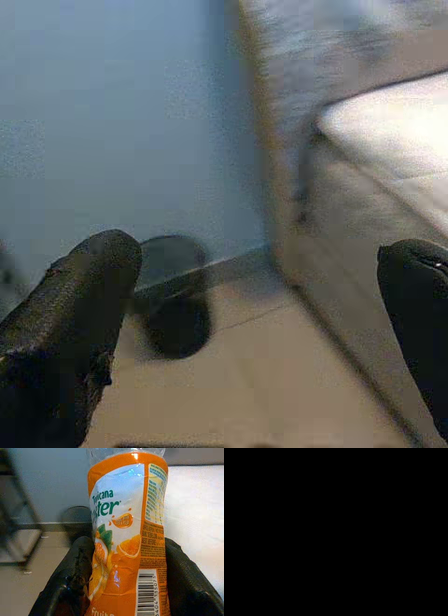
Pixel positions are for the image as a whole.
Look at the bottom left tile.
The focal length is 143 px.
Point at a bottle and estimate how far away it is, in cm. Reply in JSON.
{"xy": [127, 535], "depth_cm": 6.7}
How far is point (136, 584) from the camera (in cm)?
6.4
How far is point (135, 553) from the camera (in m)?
0.066
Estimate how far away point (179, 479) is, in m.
0.542
